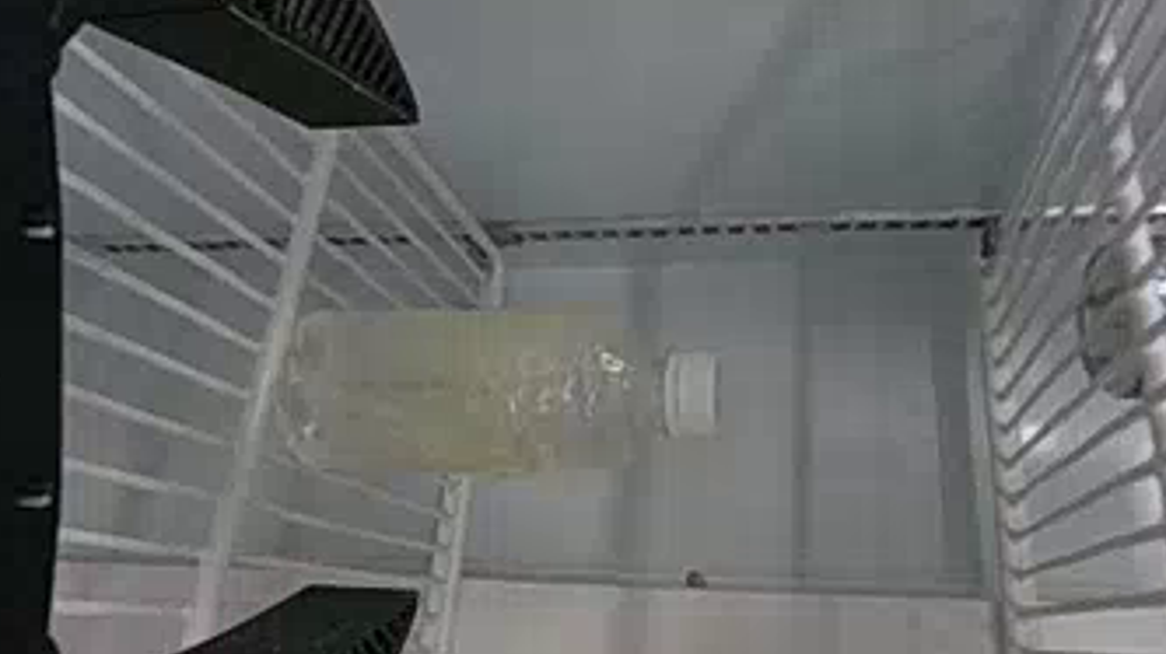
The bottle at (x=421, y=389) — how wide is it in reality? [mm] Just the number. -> 55
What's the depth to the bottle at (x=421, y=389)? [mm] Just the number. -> 255
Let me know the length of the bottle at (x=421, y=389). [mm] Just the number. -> 151
